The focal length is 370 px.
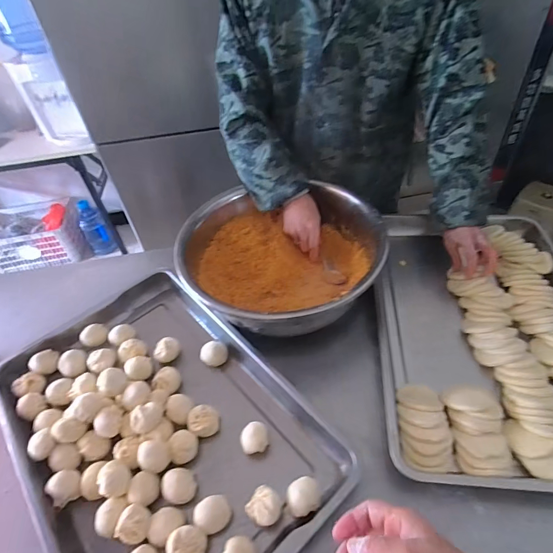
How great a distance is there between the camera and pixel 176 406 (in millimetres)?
614

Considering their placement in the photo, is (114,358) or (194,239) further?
(194,239)

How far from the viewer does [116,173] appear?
2102mm

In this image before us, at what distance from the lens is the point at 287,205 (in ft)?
2.71

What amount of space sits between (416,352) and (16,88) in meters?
1.83

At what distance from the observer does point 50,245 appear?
1.97m

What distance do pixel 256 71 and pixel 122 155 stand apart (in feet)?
5.10

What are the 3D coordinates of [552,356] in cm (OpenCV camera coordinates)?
(46.7, 13.5, 62.1)

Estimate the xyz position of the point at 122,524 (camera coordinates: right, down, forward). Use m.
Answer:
(-0.206, 0.331, 0.491)

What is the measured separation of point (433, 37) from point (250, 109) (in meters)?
0.38

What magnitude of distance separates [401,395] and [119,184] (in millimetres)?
2048

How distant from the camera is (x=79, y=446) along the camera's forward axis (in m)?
0.58

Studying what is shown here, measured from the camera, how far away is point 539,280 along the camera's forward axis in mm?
703

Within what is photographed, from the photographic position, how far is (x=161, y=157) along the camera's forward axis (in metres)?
2.04

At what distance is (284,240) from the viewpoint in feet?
2.77

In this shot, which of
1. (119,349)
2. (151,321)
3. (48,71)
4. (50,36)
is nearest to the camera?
(119,349)

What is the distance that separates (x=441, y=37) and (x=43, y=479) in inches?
40.43

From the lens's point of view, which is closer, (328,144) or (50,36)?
(328,144)

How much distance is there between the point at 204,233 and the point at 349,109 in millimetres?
431

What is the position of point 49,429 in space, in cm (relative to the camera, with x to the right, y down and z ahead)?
(-35.8, 24.1, 57.8)

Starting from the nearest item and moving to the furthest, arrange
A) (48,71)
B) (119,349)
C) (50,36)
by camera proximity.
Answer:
(119,349), (50,36), (48,71)

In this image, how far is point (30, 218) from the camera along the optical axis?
206.7 centimetres
